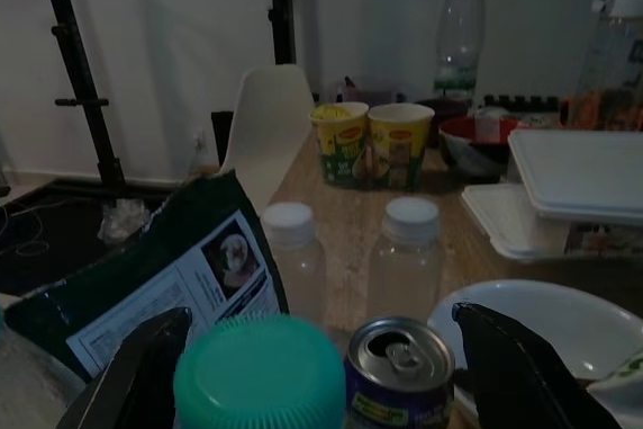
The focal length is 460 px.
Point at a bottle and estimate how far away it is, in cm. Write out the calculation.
Position in the image: (407, 256)
Opposite edges: (371, 255), (444, 261)
Size in the image = √((444 - 371)² + (261 - 255)²) = 73 px
True size ≈ 5.0 cm
Distance from the camera = focal length · true size / size in the image = 460 · 5.0 / 73 = 31.5 cm
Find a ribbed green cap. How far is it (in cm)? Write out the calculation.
Position in the image: (259, 385)
Opposite edges: (176, 413), (344, 396)
Size in the image = √((344 - 176)² + (413 - 396)²) = 169 px
True size ≈ 2.8 cm
Distance from the camera = focal length · true size / size in the image = 460 · 2.8 / 169 = 7.6 cm
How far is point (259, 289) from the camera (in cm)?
25.3
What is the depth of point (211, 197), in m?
0.234
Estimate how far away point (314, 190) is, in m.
0.620
